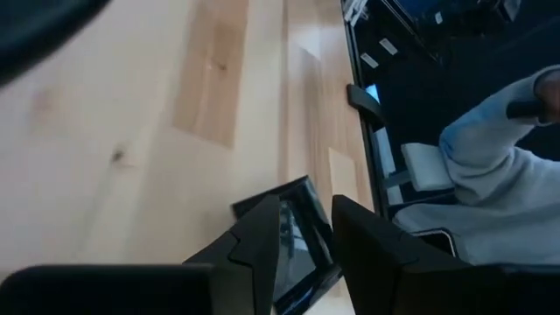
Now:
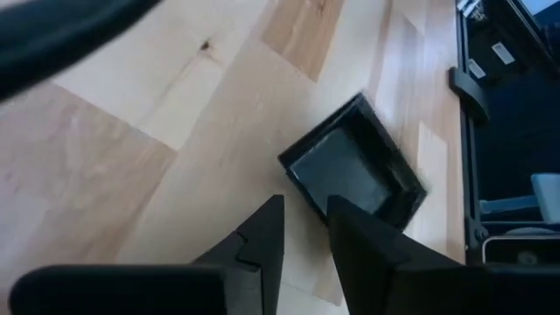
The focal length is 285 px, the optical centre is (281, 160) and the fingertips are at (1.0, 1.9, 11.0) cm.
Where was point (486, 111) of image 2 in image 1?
[381, 117]
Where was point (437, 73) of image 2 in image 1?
[337, 93]
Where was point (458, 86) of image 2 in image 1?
[356, 102]
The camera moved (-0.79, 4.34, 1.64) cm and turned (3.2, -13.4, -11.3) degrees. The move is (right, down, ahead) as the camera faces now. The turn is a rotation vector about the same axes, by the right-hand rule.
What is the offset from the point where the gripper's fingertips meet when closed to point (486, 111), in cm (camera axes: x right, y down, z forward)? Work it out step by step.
Same point in image 1: (381, 117)
Lens distortion: small
With the camera's turn undone = (381, 117) rotated by (-3.2, 13.4, 11.3) degrees = (469, 159)
Parallax in y = 159 - 111 = 48 px
Pixels from centre = 159 - 160 = -1 px
Depth = (focal length · move down - pixels from centre · move ahead) / parallax = (285 · 4.34 - (-1) · 1.64) / 48 = (1236.9 - (-1.64)) / 48 = 1238.54 / 48 = 25.8 cm
Right of the camera ≈ 18.8 cm
Down from the camera ≈ -4.5 cm
Offset = (right, down, depth) - fingertips = (18.8, -4.5, 25.8) - (1.0, 1.9, 11.0) = (17.8, -6.4, 14.8) cm
Between the fingers? no
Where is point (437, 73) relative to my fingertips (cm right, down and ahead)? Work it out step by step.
Same point in image 1: (337, 93)
Lens distortion: small
With the camera's turn undone = (337, 93) rotated by (-3.2, 13.4, 11.3) degrees = (421, 125)
Parallax in y = 125 - 73 = 52 px
Pixels from centre = 125 - 160 = -35 px
Depth = (focal length · move down - pixels from centre · move ahead) / parallax = (285 · 4.34 - (-35) · 1.64) / 52 = (1236.9 - (-57.4)) / 52 = 1294.3 / 52 = 24.9 cm
Right of the camera ≈ 13.8 cm
Down from the camera ≈ -7.8 cm
Offset = (right, down, depth) - fingertips = (13.8, -7.8, 24.9) - (1.0, 1.9, 11.0) = (12.8, -9.7, 13.9) cm
Between the fingers? no
